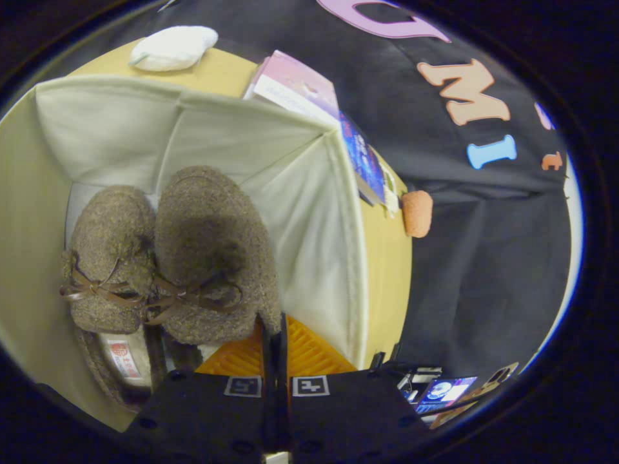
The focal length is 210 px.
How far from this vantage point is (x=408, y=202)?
714 millimetres

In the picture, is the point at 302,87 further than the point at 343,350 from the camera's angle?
Yes

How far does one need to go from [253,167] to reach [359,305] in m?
0.139

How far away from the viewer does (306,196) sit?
145mm

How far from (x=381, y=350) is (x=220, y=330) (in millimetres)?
590

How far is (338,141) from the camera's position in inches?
4.88

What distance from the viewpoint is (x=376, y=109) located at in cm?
58.9

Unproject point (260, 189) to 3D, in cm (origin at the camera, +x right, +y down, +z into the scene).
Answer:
(-4.3, -4.4, 18.3)

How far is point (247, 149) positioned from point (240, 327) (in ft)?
0.416

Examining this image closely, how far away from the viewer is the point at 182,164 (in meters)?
0.125

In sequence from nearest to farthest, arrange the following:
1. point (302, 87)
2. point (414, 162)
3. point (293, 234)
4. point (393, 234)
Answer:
point (293, 234)
point (302, 87)
point (393, 234)
point (414, 162)

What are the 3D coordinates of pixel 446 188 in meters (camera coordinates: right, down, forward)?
(0.723, -0.262, 0.914)

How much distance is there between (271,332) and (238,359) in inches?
1.14

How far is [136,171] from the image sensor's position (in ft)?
0.373

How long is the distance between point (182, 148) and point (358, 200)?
11.5cm

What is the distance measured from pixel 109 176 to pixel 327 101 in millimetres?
353

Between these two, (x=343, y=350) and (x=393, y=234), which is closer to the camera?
(x=343, y=350)

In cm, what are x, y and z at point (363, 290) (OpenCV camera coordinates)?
(3.1, 3.8, 11.3)

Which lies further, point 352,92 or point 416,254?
point 416,254

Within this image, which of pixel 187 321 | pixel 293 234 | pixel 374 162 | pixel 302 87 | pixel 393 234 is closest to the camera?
pixel 187 321

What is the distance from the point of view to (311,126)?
0.114 meters

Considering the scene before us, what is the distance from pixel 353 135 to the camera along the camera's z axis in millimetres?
418

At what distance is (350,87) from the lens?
1.670 ft
